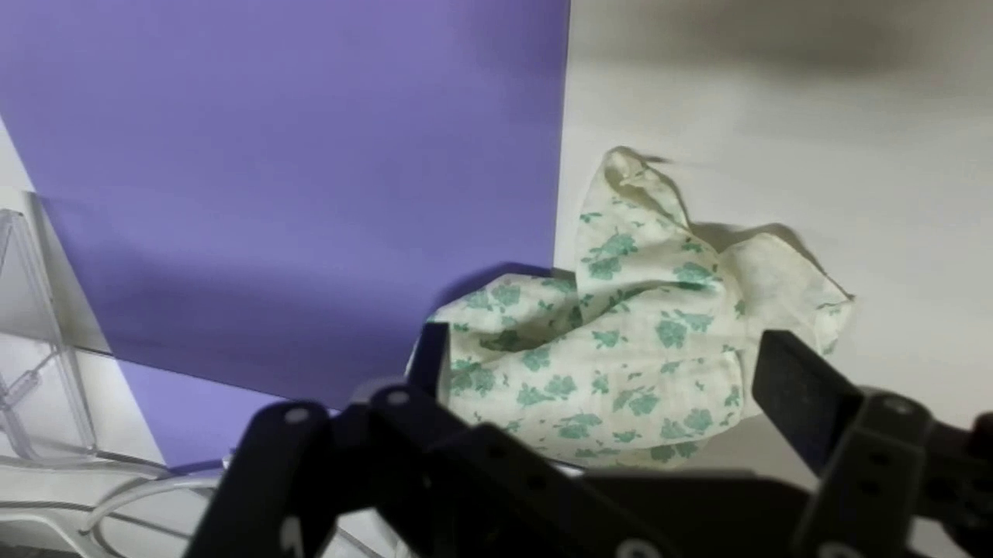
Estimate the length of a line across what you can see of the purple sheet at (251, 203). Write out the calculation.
Physical span ≈ 25.6 cm
Opposite edges: (43, 203), (555, 203)
Span in the image = 555 - 43 = 512 px
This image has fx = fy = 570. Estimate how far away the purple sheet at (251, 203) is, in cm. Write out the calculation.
Depth = focal length * physical span / span in the image = 570 * 25.6 / 512 = 28.5 cm
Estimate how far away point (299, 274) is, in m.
0.30
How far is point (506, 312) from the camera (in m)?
0.28
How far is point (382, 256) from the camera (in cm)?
28.9
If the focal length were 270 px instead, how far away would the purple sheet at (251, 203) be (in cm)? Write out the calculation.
Depth = focal length * physical span / span in the image = 270 * 25.6 / 512 = 13.5 cm
